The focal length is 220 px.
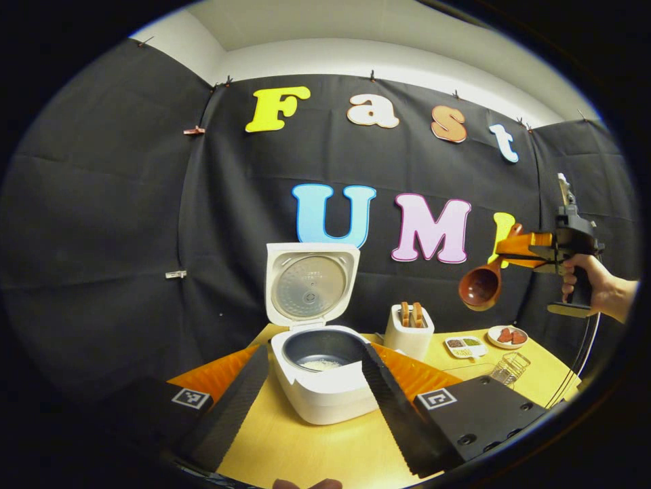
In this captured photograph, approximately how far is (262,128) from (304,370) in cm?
102.9

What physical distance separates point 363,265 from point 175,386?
2.675 ft

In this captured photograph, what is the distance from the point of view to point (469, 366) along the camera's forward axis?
1.593ft

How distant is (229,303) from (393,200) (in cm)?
86.9

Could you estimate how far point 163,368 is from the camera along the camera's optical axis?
0.60m

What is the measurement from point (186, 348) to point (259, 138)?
1169 mm

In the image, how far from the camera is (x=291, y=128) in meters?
0.82

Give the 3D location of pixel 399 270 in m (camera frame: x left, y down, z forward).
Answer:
(-0.302, 0.119, 0.840)

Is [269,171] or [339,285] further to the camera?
[269,171]

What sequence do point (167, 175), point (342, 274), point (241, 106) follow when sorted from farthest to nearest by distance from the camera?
point (241, 106)
point (167, 175)
point (342, 274)

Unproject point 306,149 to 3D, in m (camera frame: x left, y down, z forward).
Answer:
(0.076, -0.450, 0.828)

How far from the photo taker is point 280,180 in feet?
2.75

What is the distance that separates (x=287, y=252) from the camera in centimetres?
48.1

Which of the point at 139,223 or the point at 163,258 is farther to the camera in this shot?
the point at 163,258

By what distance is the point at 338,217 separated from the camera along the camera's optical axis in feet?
2.77

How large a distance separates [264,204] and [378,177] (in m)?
0.48

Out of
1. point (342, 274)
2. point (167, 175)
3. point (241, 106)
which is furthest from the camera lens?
point (241, 106)

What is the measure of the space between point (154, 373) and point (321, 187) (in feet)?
3.80

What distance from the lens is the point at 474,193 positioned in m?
0.78

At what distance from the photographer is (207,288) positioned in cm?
85.9

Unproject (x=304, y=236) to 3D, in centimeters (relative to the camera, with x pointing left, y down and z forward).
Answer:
(8.1, -3.5, 85.4)

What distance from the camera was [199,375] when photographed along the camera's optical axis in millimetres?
83

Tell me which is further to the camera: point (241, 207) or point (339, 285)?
point (241, 207)
